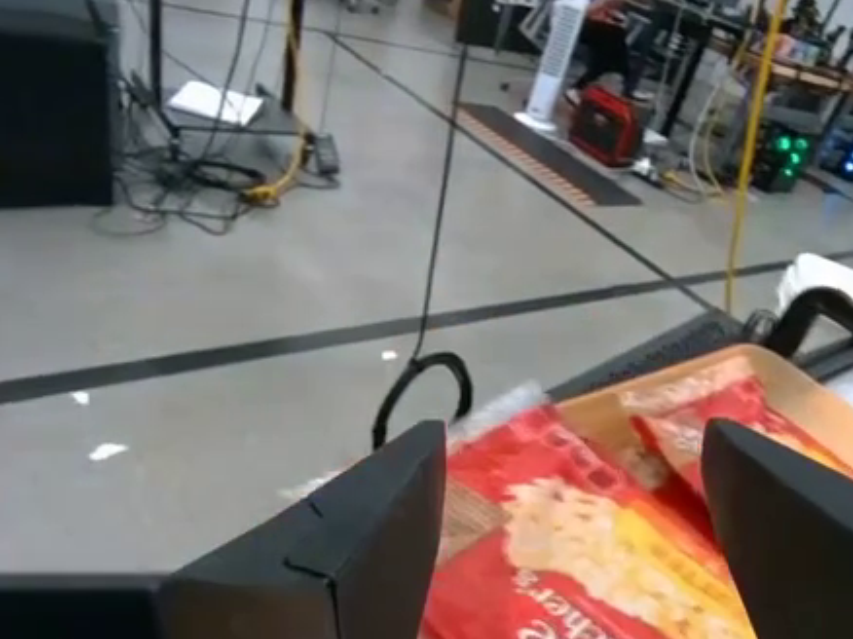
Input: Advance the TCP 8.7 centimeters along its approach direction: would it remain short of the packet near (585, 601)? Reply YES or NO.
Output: NO.
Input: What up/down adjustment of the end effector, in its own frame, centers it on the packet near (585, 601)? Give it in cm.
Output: Down by 6.6 centimeters.
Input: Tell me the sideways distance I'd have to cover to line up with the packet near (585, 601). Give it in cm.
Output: Right by 0.8 centimeters.
